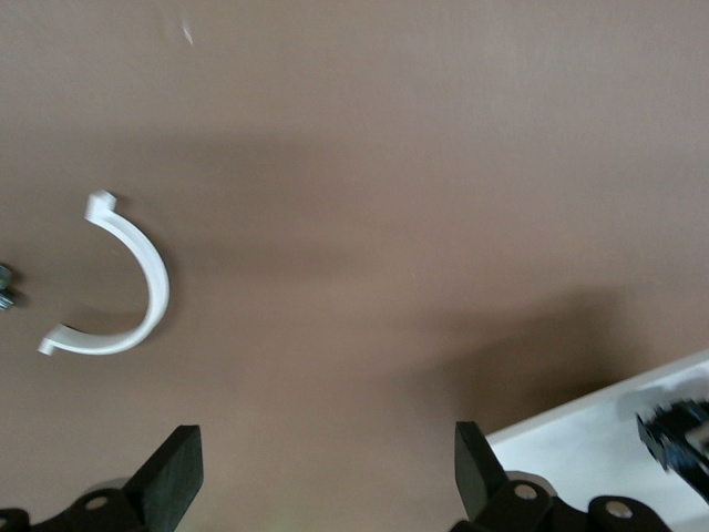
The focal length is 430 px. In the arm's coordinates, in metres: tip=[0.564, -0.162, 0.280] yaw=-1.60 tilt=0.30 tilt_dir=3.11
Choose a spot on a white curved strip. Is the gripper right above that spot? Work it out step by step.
White curved strip: at (68, 338)
Spot straight below the gripper: (347, 224)
Gap right in the picture ~ -0.304 m
Gap up in the picture ~ -0.117 m
Picture right, in the arm's axes = (cos(yaw), sin(yaw)) = (cos(-1.60), sin(-1.60)) = (-0.029, -1.000)
Picture up, in the arm's axes = (-sin(yaw), cos(yaw)) = (1.000, -0.029)
Move = gap right * picture right + gap up * picture up = -0.304 * (-0.029, -1.000) + (-0.117) * (1.000, -0.029) = (-0.108, 0.307) m
Target = tip + move = (0.564, -0.162) + (-0.108, 0.307) = (0.456, 0.145) m
Distance to move = sqrt((-0.108)**2 + 0.307**2) = 0.325 m
Lined up (within 0.02 m)? 0.325 >= 0.02, so no
